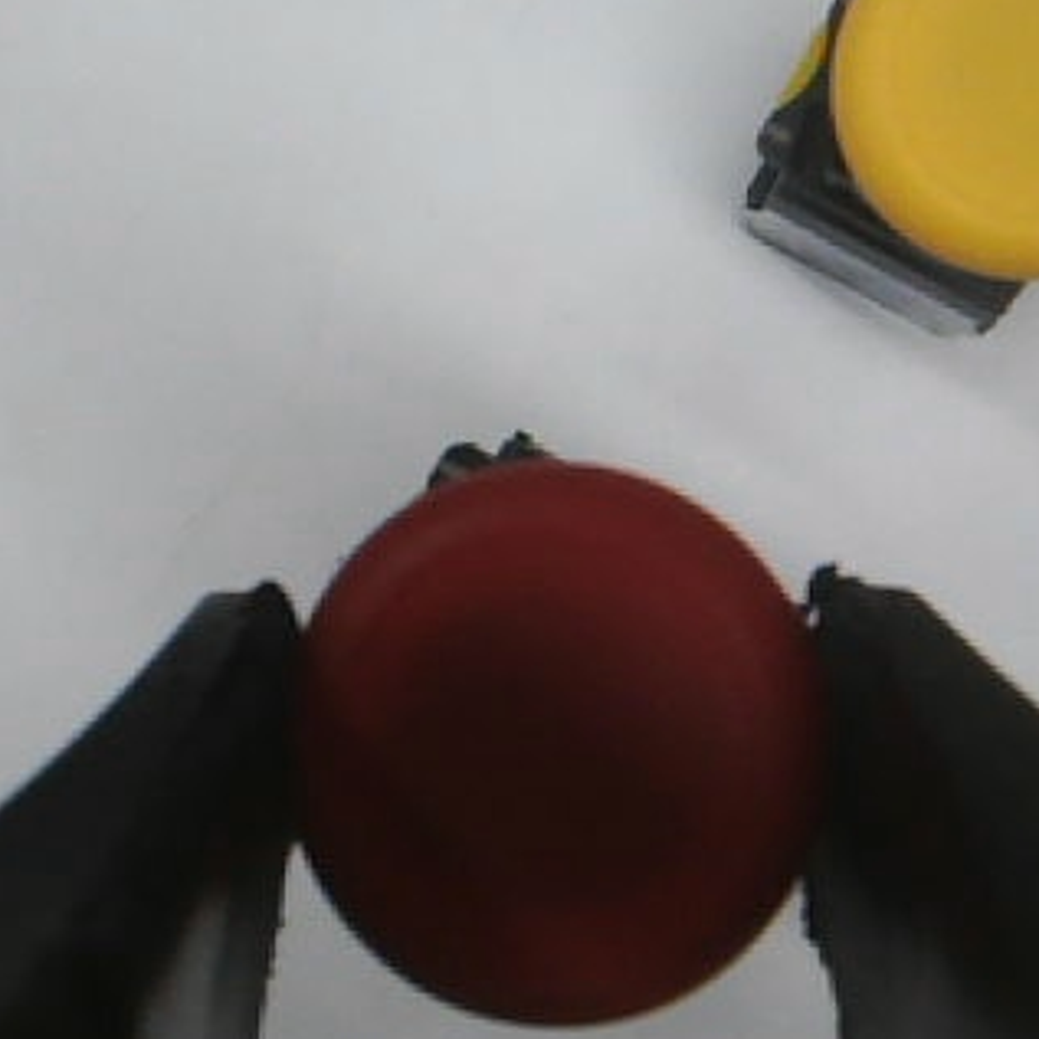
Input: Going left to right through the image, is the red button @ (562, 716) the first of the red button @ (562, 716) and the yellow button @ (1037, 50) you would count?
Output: Yes
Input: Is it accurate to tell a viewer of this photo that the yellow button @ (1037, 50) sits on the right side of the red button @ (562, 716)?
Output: Yes
